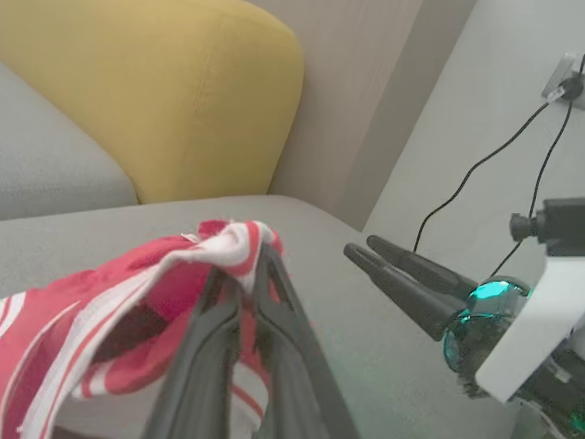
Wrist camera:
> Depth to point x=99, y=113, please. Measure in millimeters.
782 millimeters
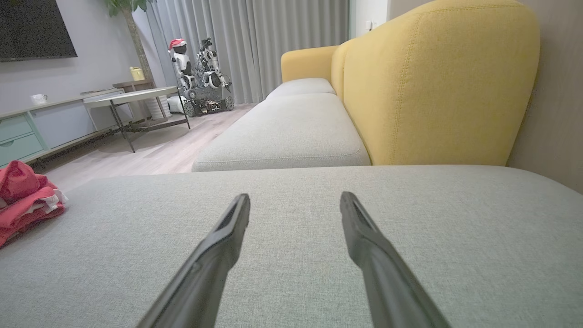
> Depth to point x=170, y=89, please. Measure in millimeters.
2086 millimeters
